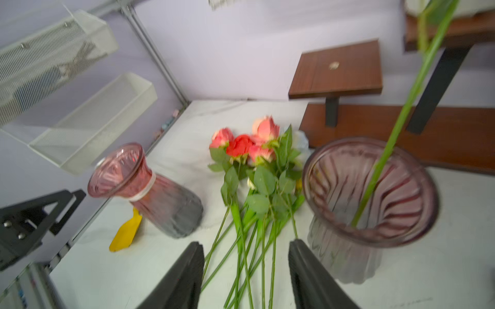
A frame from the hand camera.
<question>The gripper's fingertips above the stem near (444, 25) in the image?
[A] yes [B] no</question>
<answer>B</answer>
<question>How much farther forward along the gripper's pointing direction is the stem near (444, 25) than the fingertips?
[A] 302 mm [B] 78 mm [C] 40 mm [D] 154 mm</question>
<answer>B</answer>
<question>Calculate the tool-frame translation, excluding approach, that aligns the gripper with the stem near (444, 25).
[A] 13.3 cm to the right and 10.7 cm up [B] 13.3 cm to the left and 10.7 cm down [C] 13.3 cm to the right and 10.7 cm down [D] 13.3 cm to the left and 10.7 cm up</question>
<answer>A</answer>
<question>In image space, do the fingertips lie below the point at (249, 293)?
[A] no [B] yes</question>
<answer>A</answer>
